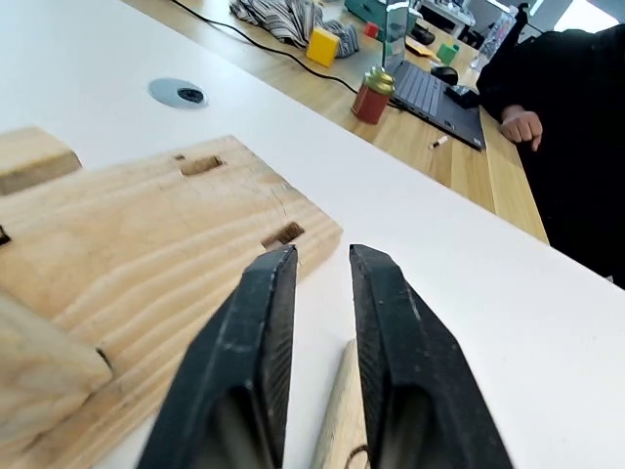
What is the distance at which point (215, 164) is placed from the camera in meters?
0.242

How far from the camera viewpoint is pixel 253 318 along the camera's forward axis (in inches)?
2.45

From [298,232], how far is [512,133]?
80.0 cm

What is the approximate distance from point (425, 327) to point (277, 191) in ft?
0.655

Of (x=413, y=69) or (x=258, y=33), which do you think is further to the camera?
(x=413, y=69)

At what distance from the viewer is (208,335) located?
6.1 centimetres

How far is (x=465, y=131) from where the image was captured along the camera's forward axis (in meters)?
0.686

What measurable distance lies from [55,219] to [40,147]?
0.088 metres

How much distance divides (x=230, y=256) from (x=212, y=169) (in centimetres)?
8.6

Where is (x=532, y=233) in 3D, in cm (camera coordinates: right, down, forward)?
(35.3, -1.9, 49.1)

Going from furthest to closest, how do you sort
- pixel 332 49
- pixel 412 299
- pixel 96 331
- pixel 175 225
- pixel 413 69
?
1. pixel 413 69
2. pixel 332 49
3. pixel 175 225
4. pixel 96 331
5. pixel 412 299

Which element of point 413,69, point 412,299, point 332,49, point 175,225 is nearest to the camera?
point 412,299

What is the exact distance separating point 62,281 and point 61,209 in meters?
0.050

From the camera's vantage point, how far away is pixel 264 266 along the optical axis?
7.8 centimetres

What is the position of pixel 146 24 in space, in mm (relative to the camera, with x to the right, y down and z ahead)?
(-259, -331, 443)

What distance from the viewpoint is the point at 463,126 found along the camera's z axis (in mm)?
702

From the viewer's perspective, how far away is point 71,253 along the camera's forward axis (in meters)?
0.156

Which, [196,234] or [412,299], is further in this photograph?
[196,234]

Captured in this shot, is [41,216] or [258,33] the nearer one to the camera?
[41,216]

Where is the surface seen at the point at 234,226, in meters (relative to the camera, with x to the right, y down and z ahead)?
(-0.058, -0.013, 0.203)

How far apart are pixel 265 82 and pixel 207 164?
0.337m

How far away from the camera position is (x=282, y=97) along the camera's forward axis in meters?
0.455

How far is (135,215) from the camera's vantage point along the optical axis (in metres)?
0.182
